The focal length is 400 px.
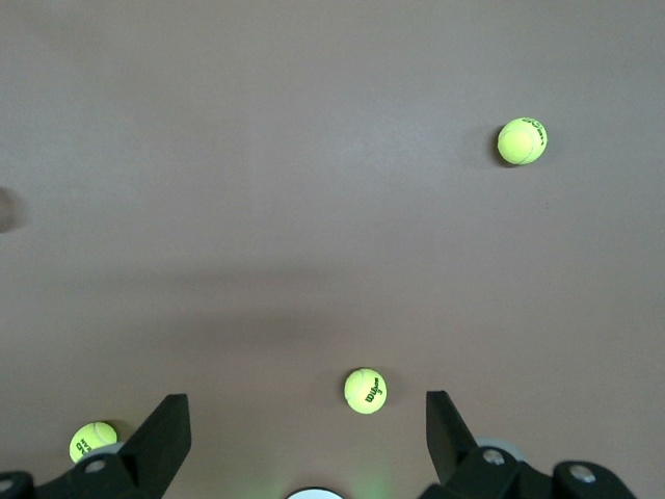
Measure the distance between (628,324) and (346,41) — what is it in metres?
0.641

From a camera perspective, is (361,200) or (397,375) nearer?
(361,200)

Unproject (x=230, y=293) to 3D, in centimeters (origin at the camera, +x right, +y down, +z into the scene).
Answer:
(-17.2, 7.0, 65.9)

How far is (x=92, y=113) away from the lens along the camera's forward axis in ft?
2.036

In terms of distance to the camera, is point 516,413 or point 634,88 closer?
point 634,88

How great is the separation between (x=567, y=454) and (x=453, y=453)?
0.744 metres

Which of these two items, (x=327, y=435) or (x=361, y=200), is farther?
(x=327, y=435)

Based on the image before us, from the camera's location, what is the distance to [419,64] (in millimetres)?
604

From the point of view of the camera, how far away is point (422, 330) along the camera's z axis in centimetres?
66.3

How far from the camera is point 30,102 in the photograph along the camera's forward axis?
0.619 meters

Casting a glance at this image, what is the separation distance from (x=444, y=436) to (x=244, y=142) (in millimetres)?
574

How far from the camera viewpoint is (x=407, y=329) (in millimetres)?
663

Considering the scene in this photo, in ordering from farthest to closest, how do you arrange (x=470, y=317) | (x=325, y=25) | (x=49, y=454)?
1. (x=49, y=454)
2. (x=470, y=317)
3. (x=325, y=25)

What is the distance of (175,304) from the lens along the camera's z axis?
26.08 inches

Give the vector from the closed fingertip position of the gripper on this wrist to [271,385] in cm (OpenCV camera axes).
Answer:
(-9.7, 16.8, 51.7)

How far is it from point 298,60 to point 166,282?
1.338 ft

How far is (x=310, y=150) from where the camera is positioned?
0.624 m

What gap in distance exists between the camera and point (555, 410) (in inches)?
26.75

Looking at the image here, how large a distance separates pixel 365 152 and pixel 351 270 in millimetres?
188

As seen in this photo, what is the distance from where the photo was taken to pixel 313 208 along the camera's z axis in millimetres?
637

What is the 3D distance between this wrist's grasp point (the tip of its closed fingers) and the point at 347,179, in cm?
49.8

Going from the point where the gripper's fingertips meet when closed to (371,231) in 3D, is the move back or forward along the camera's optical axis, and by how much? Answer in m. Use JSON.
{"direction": "forward", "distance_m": 0.477}

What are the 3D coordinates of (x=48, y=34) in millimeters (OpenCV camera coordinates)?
(-435, -328, 605)

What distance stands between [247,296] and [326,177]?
0.232 meters

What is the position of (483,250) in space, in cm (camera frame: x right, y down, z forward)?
(23.8, -0.2, 64.3)

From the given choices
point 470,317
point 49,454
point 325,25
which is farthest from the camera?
point 49,454

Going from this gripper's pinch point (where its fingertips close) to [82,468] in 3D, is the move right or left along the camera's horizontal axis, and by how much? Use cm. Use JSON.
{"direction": "left", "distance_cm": 5.3}
